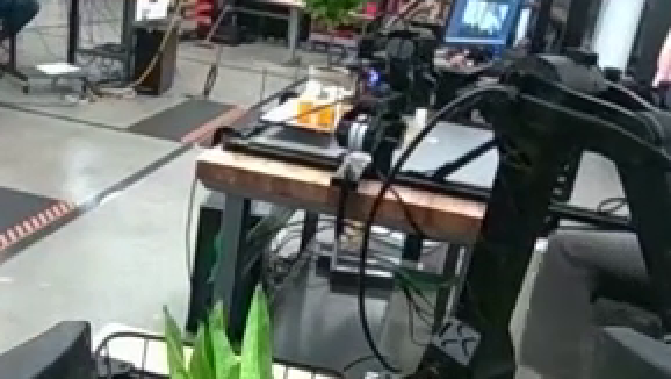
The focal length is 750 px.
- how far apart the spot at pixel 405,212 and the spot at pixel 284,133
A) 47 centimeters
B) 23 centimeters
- A) 47 centimeters
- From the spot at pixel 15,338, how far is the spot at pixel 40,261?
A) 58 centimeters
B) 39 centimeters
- A) 58 centimeters
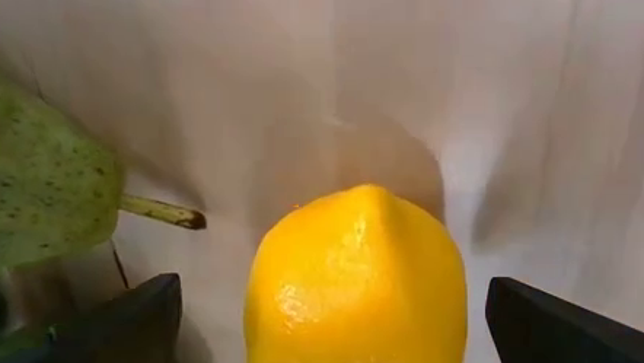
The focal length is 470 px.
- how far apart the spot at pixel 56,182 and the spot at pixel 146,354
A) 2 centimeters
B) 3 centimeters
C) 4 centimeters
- C) 4 centimeters
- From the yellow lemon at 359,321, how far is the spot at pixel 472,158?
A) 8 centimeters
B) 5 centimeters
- B) 5 centimeters
